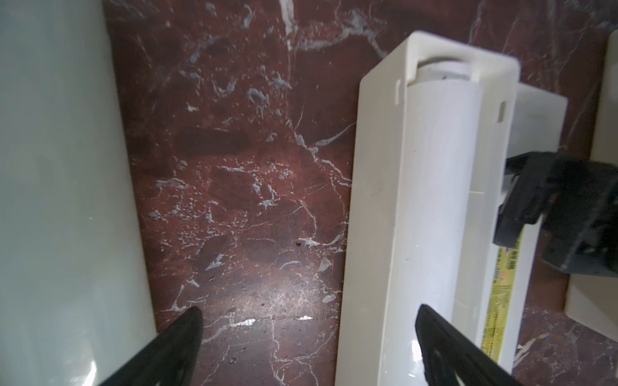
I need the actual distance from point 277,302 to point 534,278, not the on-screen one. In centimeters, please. 32.7 cm.
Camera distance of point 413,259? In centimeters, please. 14.0 cm.
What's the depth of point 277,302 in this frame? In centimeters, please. 19.1 cm.
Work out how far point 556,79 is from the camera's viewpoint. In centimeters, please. 24.6 cm.
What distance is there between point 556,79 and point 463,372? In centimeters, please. 34.2 cm.
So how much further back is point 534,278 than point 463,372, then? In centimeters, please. 20.8 cm.
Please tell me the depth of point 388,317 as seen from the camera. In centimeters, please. 14.4 cm.
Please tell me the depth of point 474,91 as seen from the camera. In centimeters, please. 13.6 cm.
